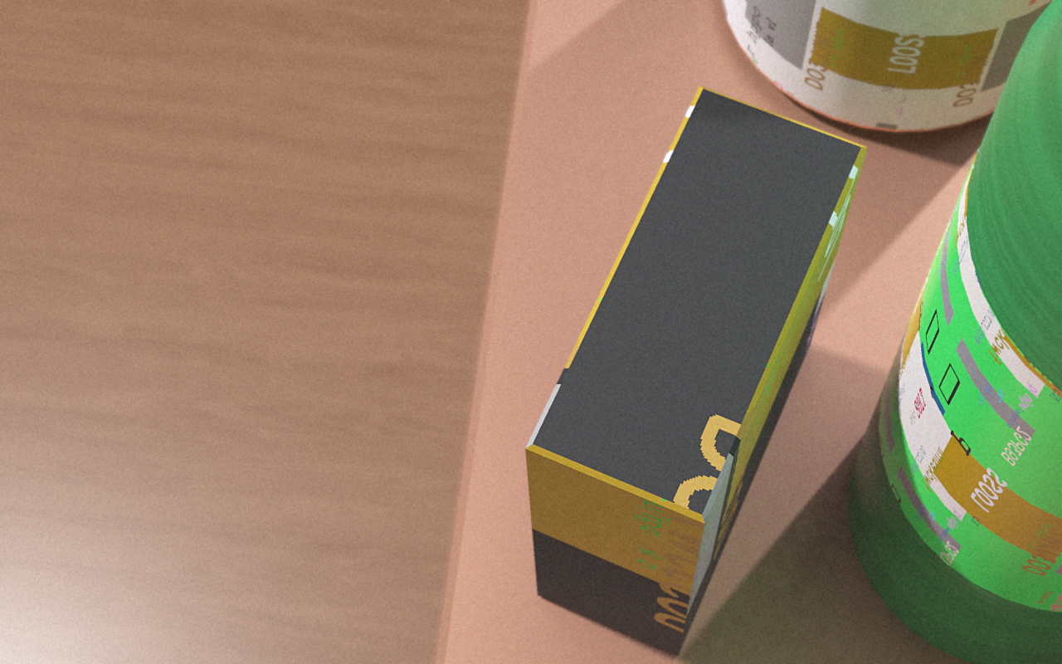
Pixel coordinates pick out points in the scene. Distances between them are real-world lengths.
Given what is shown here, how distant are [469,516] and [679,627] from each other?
5.0 cm

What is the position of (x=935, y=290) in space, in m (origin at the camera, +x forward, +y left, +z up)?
(0.255, -0.057, 0.006)

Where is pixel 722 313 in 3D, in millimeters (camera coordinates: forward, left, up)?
(270, -28, 3)

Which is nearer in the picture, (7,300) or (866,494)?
(866,494)

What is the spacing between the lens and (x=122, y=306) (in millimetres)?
1165

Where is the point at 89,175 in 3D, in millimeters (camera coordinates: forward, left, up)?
(1205, 294, 104)

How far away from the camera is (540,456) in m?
0.26

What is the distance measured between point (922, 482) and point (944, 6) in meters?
0.10

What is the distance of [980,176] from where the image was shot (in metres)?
0.23

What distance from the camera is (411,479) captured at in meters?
1.11

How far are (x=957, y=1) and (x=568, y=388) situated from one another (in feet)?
0.38

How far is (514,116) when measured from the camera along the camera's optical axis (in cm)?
37.8

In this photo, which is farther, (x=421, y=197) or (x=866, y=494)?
(x=421, y=197)

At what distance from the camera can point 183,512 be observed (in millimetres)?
1107

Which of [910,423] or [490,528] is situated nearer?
[910,423]

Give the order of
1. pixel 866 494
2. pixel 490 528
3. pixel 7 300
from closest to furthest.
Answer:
pixel 866 494
pixel 490 528
pixel 7 300

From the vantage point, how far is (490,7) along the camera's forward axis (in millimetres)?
1251

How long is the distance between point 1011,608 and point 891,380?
0.138 ft

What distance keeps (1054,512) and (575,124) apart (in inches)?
6.04

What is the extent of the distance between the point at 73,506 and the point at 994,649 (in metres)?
0.88

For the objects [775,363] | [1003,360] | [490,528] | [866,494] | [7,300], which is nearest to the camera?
[1003,360]

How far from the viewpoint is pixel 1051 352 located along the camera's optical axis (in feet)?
0.72

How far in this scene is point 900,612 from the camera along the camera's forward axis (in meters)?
0.33
